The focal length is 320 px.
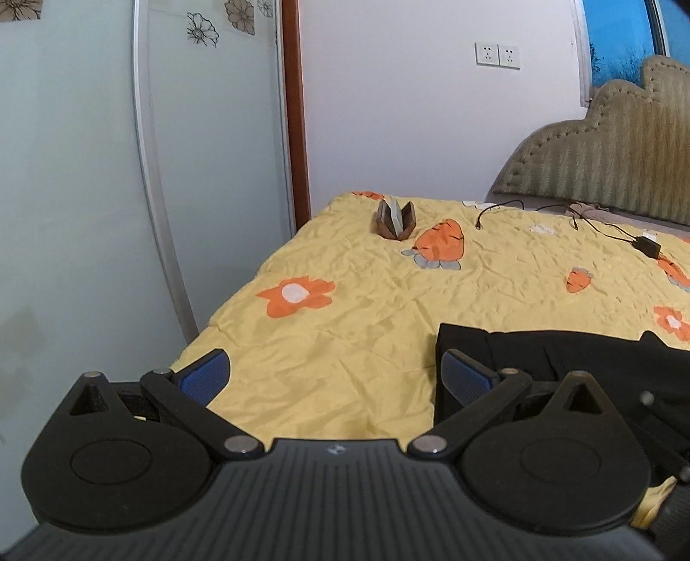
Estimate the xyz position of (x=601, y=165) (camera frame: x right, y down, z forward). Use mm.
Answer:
(1027, -421, 874)

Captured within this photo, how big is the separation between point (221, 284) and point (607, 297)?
84.0 cm

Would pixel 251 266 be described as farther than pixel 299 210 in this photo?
No

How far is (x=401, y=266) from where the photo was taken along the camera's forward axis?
1.540 feet

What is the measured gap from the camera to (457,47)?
0.895 m

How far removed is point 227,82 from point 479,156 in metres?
0.892

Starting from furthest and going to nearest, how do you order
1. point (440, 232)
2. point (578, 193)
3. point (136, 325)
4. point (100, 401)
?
point (578, 193)
point (440, 232)
point (136, 325)
point (100, 401)

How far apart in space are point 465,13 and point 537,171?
2.156 ft

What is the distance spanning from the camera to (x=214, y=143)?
28.33 inches

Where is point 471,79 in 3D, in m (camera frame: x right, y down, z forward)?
(0.488, -0.705, 0.938)

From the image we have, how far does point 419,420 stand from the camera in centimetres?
22.9

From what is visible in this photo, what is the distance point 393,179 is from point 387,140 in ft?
0.498

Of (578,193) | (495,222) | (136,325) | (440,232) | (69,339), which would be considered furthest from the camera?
(578,193)

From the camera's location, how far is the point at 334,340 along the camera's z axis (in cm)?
32.0

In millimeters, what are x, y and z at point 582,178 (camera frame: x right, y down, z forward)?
(942, -368, 927)

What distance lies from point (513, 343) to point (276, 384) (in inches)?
9.07

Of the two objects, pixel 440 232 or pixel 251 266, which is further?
pixel 251 266

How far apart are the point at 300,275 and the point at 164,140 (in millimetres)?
408

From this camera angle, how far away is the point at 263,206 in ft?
3.401

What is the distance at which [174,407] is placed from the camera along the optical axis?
0.231ft

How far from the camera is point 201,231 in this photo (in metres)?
0.702

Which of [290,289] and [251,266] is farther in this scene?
[251,266]

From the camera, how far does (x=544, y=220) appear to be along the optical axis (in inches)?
26.77
